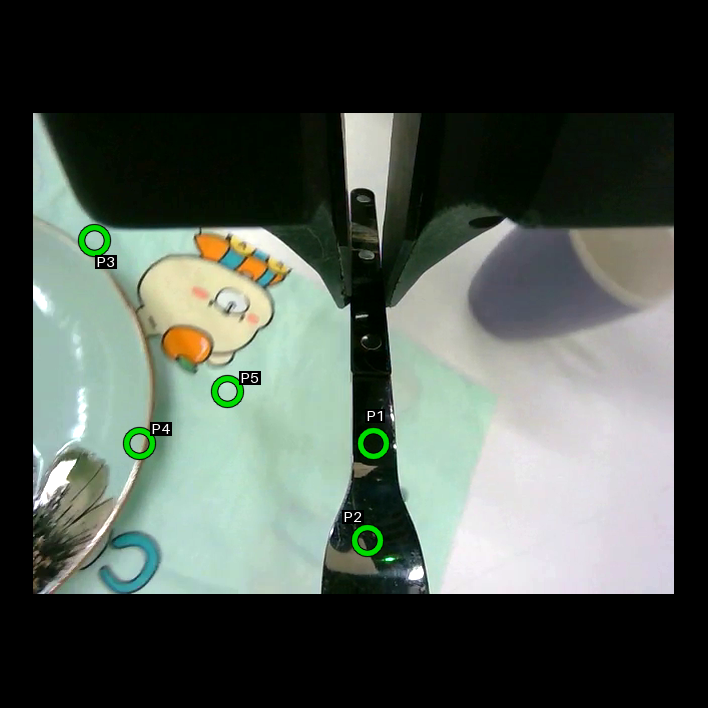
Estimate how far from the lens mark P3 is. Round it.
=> About 21 centimetres
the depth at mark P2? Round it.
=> About 9 centimetres
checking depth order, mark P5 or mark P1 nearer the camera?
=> Mark P1
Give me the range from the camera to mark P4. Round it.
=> About 19 centimetres
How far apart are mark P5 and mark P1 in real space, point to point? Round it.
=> About 13 centimetres
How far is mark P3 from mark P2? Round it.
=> About 21 centimetres
